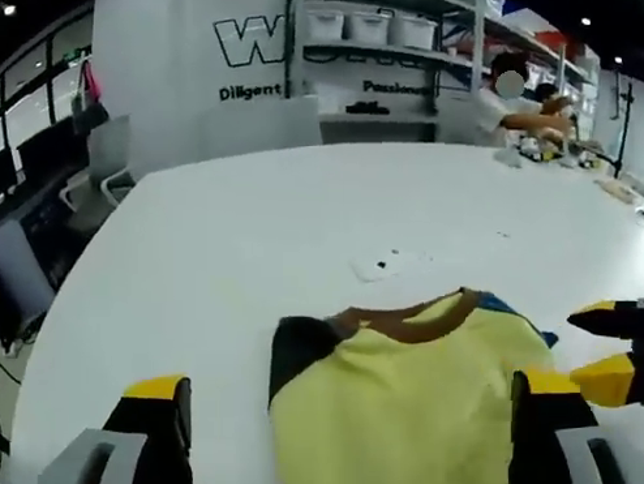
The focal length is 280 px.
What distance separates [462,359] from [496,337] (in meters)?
0.038

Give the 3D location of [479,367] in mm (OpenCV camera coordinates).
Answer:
(122, 98, 175)

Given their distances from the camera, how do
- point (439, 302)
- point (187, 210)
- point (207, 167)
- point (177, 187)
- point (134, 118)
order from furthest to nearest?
point (134, 118) > point (207, 167) > point (177, 187) > point (187, 210) > point (439, 302)

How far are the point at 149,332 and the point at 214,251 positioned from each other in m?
0.145

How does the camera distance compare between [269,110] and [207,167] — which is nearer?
[207,167]

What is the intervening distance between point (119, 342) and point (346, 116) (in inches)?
73.31

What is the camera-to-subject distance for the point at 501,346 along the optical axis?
0.182m

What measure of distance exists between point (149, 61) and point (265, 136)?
1721mm

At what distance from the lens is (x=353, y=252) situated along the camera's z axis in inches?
13.38

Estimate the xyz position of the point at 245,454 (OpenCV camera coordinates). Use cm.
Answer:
(-5.6, 14.3, 14.3)

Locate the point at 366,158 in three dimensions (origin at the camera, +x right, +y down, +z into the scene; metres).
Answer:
(0.114, -0.218, 0.693)

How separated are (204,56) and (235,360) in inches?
95.95

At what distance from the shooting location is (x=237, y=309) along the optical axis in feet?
0.862

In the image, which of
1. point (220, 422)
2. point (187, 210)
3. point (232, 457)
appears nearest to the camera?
point (232, 457)

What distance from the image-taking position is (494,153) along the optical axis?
0.815m

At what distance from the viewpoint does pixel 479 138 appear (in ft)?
4.198

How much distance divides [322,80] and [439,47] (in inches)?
51.98

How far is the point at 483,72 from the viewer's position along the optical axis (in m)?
1.820

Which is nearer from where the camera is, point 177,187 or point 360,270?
point 360,270

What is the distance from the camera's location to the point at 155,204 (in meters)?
0.506

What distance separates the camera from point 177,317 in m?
0.251

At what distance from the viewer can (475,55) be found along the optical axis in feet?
5.518

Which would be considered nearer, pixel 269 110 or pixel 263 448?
pixel 263 448
